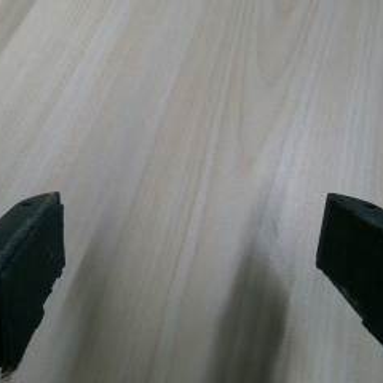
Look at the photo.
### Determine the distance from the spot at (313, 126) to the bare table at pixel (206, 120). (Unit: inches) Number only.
1.8

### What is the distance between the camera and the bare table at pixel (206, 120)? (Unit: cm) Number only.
14.2

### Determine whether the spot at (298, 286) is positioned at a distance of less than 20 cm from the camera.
yes

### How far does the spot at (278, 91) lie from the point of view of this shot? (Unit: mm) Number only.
152

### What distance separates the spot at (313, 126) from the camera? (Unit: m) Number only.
0.148

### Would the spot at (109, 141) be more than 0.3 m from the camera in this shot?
no

